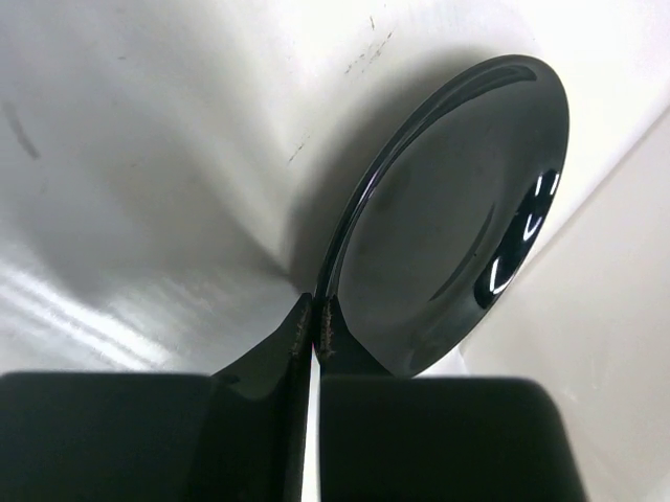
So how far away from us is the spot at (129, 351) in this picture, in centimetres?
12.7 centimetres
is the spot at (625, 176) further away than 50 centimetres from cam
nope
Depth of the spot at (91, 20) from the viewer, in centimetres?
8.3 centimetres
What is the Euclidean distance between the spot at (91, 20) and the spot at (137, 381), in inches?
3.3 inches
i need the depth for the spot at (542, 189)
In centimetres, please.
20.3 centimetres
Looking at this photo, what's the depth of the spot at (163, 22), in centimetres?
9.0 centimetres
